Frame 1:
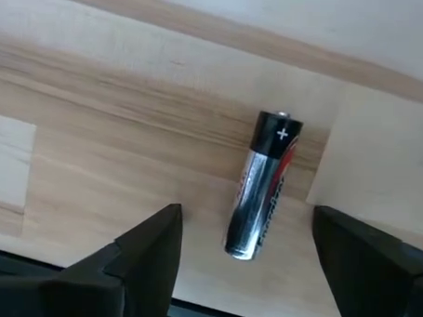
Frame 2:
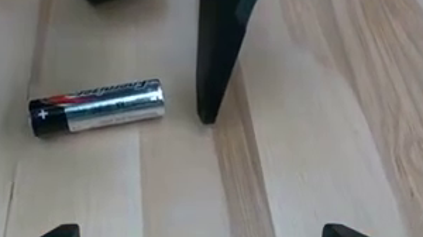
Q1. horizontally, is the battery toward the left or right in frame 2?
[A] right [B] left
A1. [B]

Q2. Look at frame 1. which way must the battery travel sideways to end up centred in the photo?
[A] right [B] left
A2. [B]

